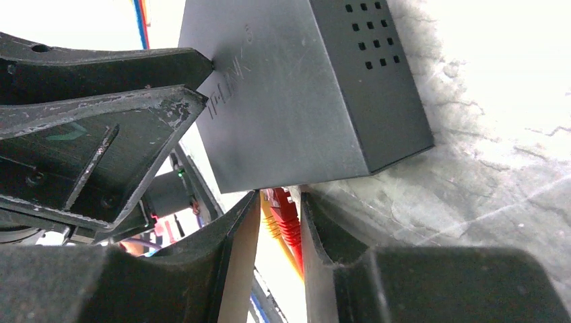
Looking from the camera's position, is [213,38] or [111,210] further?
[111,210]

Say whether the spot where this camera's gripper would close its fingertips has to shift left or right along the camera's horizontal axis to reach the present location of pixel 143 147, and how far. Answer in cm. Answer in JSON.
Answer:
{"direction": "left", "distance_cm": 6.1}

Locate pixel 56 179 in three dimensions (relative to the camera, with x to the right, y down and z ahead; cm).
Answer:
(-10.9, 0.9, 13.4)

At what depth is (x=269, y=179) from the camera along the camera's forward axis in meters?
0.120

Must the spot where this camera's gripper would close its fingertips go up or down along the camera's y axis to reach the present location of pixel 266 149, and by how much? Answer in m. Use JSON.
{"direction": "up", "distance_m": 0.023}

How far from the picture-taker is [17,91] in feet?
0.456

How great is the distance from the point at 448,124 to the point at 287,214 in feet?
0.313

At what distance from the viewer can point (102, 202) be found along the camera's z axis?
0.143 metres

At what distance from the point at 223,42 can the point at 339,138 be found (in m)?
0.073

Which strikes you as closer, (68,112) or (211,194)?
(68,112)

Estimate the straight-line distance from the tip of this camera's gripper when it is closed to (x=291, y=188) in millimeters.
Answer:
13

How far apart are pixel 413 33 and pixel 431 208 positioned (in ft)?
0.163

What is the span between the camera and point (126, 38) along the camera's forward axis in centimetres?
54.2

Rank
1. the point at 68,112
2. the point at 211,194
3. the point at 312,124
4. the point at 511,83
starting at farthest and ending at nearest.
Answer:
the point at 211,194, the point at 68,112, the point at 312,124, the point at 511,83

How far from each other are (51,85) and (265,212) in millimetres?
124

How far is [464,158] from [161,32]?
1.176 ft

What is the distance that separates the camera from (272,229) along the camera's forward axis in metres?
0.174

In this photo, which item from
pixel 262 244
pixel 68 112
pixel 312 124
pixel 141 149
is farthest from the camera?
pixel 262 244

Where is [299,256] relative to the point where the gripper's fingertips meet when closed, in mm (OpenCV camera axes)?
(10, 33, 8)

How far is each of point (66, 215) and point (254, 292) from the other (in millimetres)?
238

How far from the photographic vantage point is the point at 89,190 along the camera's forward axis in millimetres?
142

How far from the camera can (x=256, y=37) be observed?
9.3 centimetres

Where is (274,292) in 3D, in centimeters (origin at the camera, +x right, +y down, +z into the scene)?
(-1.5, 12.1, 26.6)

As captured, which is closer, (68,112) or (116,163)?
(68,112)

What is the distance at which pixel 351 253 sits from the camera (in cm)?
7.3

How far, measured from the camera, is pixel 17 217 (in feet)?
0.438

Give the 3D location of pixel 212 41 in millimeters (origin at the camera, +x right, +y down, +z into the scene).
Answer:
(-35, -52, 128)
